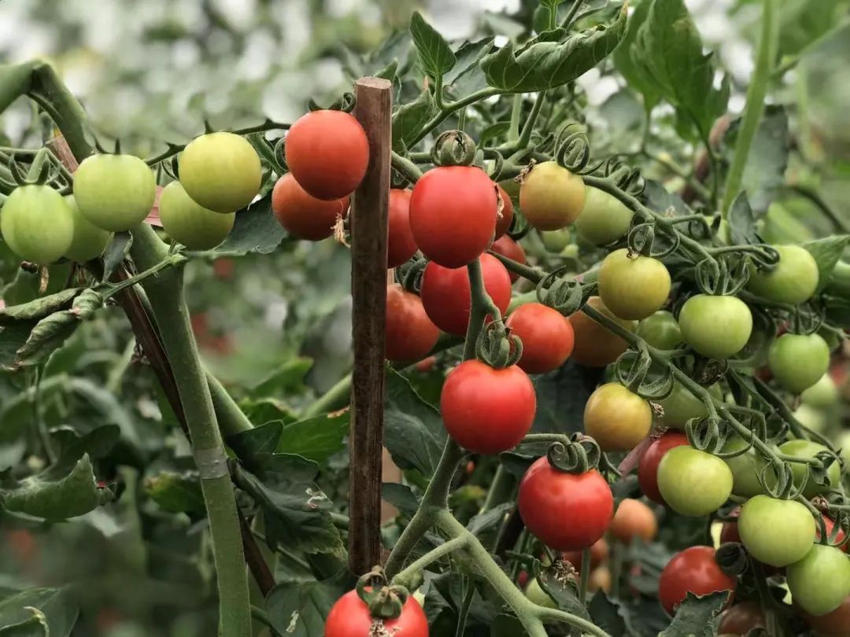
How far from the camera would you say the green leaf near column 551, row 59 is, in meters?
approx. 0.524 meters

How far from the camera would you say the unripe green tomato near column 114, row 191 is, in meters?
approx. 0.500 meters

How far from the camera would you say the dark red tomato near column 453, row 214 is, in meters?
approx. 0.503 meters

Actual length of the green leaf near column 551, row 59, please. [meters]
approx. 0.053 meters

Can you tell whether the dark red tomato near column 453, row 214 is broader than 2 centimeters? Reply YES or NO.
YES

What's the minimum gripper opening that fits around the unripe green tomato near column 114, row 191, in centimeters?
approx. 2.9 centimeters

